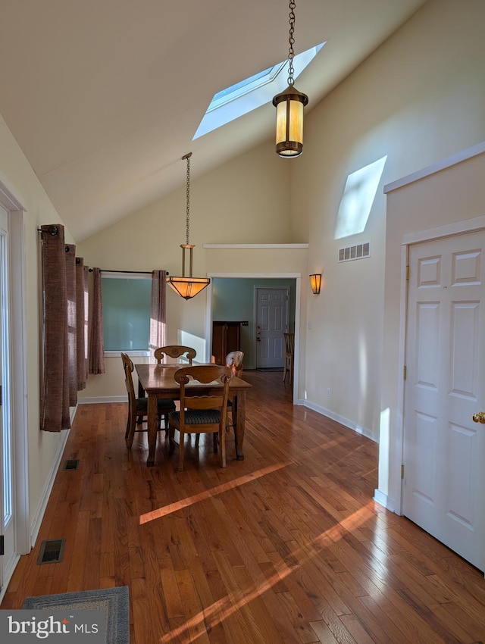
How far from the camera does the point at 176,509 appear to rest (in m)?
3.35

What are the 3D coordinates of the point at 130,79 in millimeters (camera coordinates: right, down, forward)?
(-612, -1326, 2496)

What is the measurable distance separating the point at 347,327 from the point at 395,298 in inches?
101

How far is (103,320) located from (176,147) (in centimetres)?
336

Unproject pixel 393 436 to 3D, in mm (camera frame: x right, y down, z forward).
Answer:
(1121, 846, 3381)

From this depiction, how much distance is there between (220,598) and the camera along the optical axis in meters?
2.31

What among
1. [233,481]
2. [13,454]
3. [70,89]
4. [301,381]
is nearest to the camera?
[70,89]

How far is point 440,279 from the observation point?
2.96 meters

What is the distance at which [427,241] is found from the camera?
3.07 meters

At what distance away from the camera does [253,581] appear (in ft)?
8.09

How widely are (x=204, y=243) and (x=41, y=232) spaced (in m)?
4.44

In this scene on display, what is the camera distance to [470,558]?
2.67 metres

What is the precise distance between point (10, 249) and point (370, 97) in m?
4.71

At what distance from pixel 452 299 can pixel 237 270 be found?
4.65 metres

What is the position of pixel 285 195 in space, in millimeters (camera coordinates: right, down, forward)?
(739, -2179, 7871)

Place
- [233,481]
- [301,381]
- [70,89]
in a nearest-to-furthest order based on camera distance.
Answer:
[70,89], [233,481], [301,381]

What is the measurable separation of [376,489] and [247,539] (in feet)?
4.29

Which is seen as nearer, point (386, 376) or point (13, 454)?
point (13, 454)

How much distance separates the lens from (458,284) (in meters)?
2.82

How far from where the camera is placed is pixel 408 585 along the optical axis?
8.01 ft

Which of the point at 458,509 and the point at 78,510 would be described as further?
the point at 78,510

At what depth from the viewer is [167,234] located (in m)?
7.29

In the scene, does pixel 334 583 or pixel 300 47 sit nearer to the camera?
pixel 334 583
